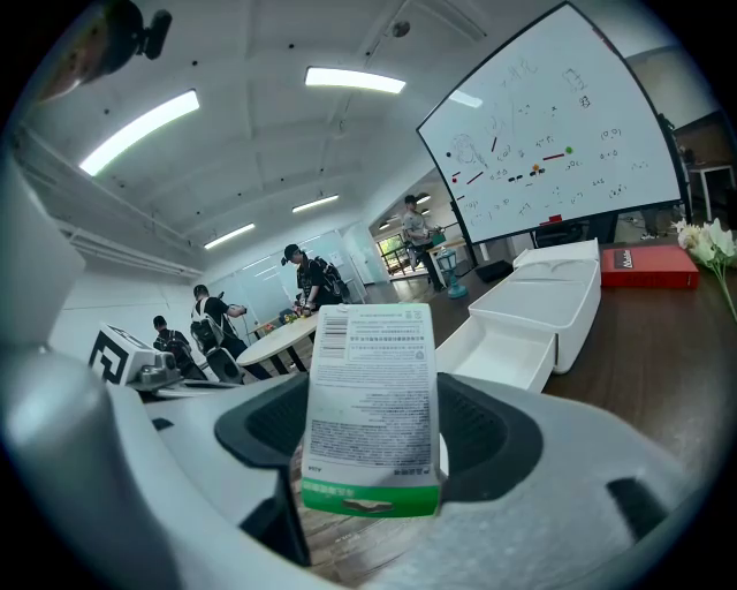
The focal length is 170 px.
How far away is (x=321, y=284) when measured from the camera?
1955 mm

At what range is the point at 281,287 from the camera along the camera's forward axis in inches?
182.28

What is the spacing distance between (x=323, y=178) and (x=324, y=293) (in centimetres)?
399.8

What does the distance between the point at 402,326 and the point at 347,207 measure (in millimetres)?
6008

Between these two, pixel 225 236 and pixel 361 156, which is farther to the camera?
pixel 361 156

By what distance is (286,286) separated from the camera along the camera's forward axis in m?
4.680

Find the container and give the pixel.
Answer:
(553, 302)

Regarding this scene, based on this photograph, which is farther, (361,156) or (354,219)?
(354,219)

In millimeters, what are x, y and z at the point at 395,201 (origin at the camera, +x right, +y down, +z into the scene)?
(692, -2235, 4169)

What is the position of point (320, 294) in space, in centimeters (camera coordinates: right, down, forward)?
(-55.3, 7.4, 196.2)

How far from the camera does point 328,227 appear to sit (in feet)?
17.107

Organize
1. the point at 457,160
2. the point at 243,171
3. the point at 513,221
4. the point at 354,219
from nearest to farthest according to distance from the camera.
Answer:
1. the point at 513,221
2. the point at 457,160
3. the point at 243,171
4. the point at 354,219

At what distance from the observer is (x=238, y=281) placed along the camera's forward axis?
4.163 metres

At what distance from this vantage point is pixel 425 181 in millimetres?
3479

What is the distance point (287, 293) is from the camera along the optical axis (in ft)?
15.370

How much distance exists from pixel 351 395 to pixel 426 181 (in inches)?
174.64

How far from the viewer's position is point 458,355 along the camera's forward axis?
29.9 centimetres

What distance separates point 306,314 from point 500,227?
6.066ft

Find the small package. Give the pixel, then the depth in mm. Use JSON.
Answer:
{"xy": [371, 392], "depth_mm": 81}
